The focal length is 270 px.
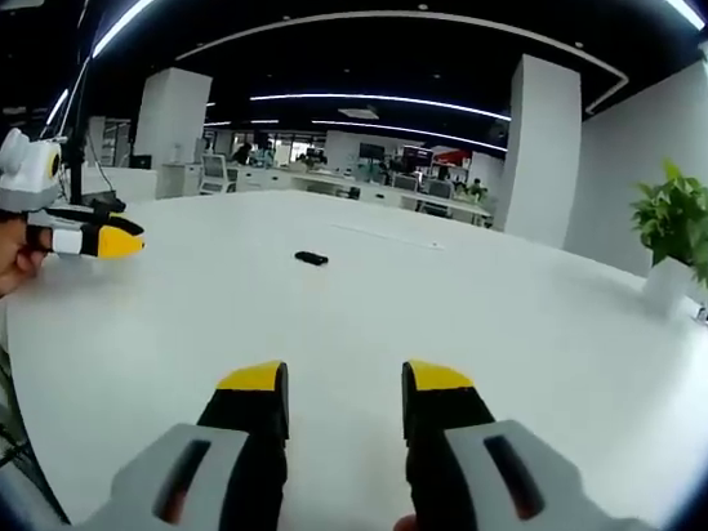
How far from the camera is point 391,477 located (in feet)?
0.308

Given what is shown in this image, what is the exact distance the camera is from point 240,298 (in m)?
0.230

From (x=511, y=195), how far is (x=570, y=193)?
2.685ft

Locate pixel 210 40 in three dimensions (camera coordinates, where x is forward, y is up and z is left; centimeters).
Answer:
(260.0, 335.8, 214.7)

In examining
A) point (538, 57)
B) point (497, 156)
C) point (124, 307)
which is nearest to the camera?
point (124, 307)

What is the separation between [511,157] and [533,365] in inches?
131.14

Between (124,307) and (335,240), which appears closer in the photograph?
(124,307)

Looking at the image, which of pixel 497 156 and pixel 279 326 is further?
pixel 497 156

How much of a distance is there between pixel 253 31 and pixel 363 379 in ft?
13.722

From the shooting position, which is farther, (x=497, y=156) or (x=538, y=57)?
(x=497, y=156)

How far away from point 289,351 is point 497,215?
11.187 ft

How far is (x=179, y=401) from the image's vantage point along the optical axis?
108 millimetres

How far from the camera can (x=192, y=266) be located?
0.889 ft

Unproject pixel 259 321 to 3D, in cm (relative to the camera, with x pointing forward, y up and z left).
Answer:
(20.2, -4.5, 7.4)

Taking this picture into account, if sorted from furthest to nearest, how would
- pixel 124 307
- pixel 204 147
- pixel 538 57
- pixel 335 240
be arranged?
pixel 204 147
pixel 538 57
pixel 335 240
pixel 124 307

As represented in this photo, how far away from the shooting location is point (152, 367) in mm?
121

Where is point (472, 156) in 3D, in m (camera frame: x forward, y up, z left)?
(4.804, 2.160, -2.409)

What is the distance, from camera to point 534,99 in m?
2.215

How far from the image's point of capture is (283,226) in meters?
0.505

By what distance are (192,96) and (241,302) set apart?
17.089 feet

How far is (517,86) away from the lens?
93.14 inches

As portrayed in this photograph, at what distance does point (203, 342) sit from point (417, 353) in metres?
0.155

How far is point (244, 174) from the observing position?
2.910 m
